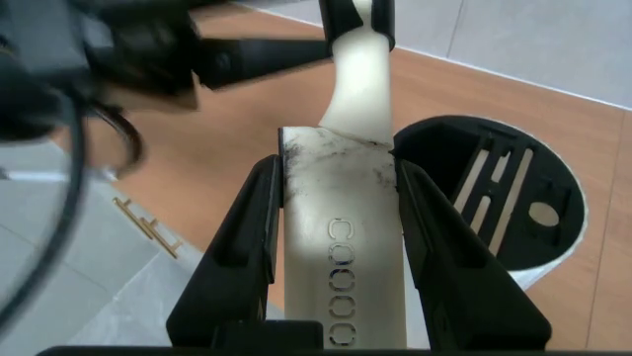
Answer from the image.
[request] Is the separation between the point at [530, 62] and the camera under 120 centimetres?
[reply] Yep
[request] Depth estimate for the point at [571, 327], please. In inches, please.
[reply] 14.2 inches
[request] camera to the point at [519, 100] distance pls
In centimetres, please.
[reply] 61.3 centimetres
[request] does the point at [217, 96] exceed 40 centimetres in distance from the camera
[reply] Yep
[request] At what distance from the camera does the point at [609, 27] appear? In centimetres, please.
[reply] 48.9 centimetres
